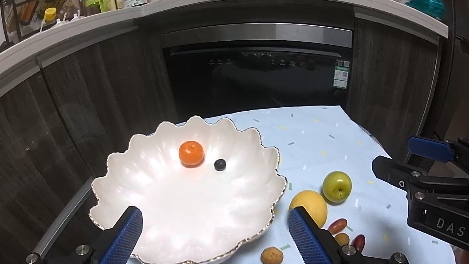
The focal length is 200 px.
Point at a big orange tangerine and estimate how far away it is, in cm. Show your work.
Location: (191, 151)
Edge pixels: (191, 140), (191, 166)
Apparent span = 166 - 140 = 26 px
Actual span ≈ 4.6 cm
Depth = focal length × actual span / apparent span = 200 × 4.6 / 26 = 35.4 cm
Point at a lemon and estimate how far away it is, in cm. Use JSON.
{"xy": [310, 199], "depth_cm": 23.3}
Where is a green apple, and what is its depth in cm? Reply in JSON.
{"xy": [337, 182], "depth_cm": 25.5}
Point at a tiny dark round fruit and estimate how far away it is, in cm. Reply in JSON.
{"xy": [220, 163], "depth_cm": 35.1}
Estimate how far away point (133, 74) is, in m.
0.561
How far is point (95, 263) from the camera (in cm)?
6.1
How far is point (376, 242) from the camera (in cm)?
20.0
